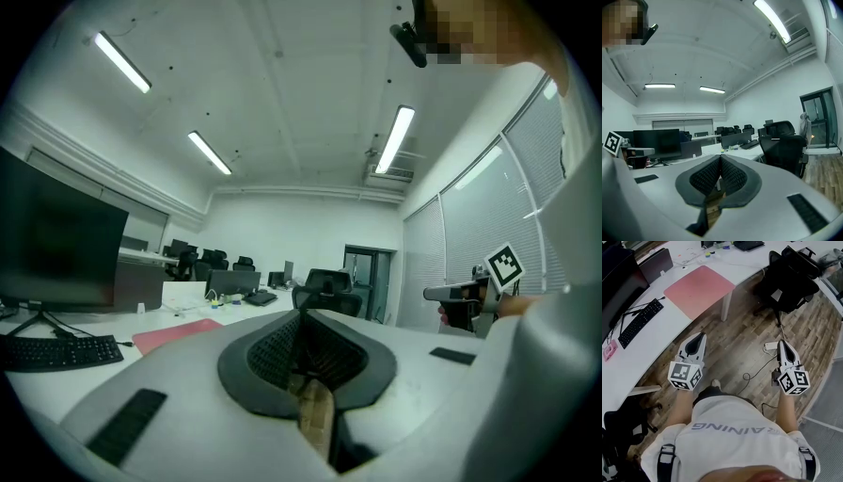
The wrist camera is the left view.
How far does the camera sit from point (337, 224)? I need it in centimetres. 320.6
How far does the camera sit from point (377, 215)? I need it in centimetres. 309.5
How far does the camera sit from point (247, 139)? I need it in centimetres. 245.8
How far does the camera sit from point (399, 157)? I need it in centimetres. 229.1
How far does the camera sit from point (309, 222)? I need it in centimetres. 330.5
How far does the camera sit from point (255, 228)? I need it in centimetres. 345.7
